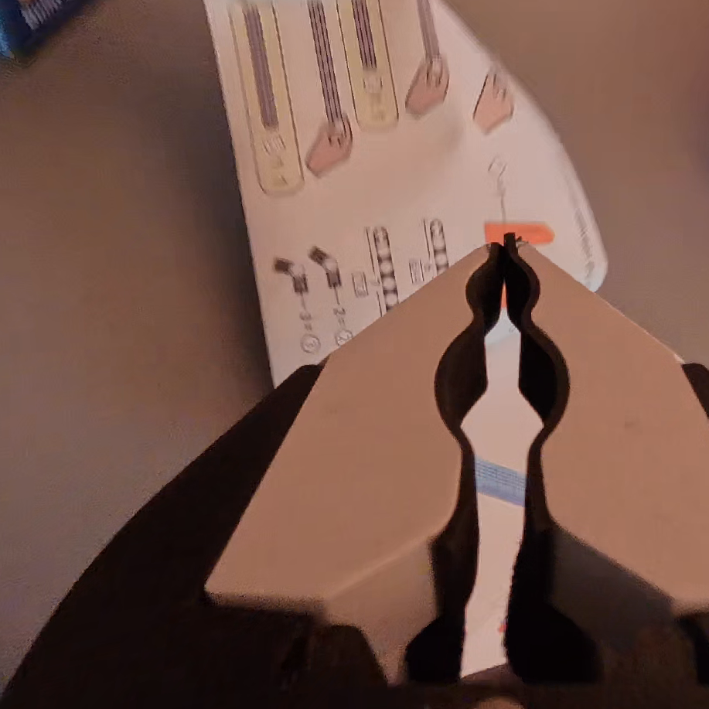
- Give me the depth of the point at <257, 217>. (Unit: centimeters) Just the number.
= 21.2
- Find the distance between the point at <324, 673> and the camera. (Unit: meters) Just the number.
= 0.061
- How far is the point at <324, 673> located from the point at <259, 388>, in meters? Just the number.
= 0.176
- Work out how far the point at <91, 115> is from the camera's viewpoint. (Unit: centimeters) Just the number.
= 26.3
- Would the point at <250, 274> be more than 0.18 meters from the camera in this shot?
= Yes.
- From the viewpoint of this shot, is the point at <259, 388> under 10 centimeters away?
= No.
